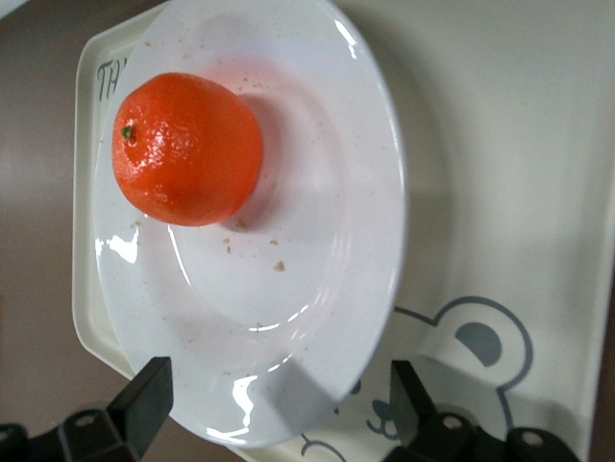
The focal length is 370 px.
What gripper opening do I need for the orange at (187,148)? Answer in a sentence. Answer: In reality, the orange at (187,148) is 7.0 cm wide.
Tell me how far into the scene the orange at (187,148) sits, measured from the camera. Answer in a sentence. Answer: The distance from the camera to the orange at (187,148) is 16.0 cm.
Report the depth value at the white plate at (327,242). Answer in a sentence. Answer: In camera coordinates, the white plate at (327,242) has a depth of 17.6 cm.
